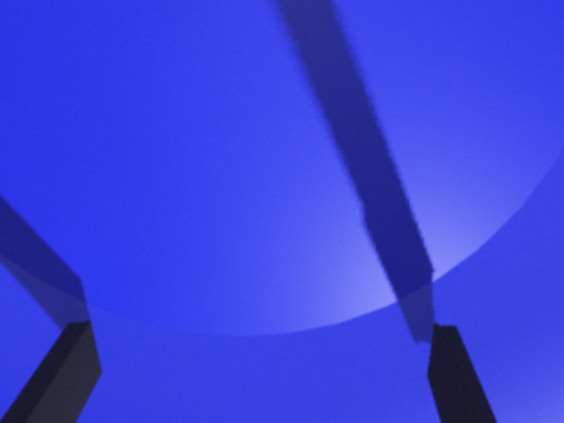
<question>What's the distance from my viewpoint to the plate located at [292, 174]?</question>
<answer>roughly 0.100m</answer>
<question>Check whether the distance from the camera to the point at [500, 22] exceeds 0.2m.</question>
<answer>no</answer>
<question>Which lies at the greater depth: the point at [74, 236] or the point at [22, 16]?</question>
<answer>the point at [74, 236]</answer>
